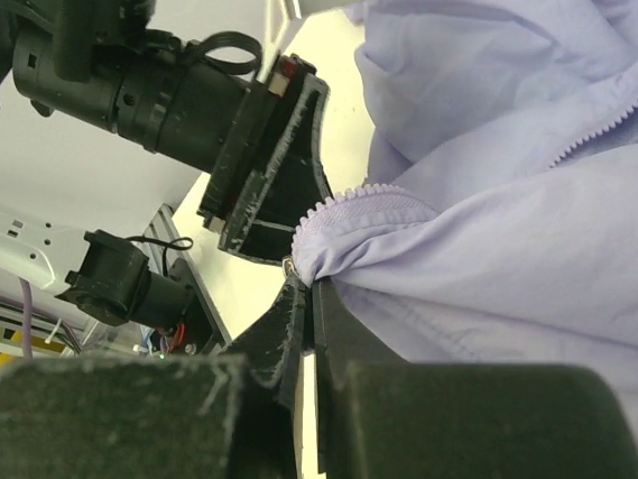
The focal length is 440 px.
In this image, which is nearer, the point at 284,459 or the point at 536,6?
the point at 284,459

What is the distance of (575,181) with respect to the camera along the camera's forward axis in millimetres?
164

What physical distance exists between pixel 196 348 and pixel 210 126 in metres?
0.327

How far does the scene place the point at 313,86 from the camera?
0.652 ft

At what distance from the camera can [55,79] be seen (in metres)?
0.205

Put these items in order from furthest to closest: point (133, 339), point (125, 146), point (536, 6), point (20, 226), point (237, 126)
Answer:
1. point (125, 146)
2. point (133, 339)
3. point (20, 226)
4. point (536, 6)
5. point (237, 126)

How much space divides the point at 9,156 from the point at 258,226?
0.625 metres

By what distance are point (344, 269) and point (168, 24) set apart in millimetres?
693

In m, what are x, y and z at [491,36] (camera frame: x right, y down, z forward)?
(0.108, -0.127, 0.270)

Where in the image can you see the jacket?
(516, 184)

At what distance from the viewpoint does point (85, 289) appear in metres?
0.438

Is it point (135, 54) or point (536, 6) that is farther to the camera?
point (536, 6)

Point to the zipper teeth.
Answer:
[363,192]

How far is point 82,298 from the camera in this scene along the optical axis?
0.449 metres

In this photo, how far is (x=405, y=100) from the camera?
1.028 feet

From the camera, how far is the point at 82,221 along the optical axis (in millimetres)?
742

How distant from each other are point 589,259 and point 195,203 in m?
0.611

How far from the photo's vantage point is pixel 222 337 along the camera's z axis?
0.466m

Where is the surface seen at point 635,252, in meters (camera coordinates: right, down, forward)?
(0.111, 0.005, 0.152)
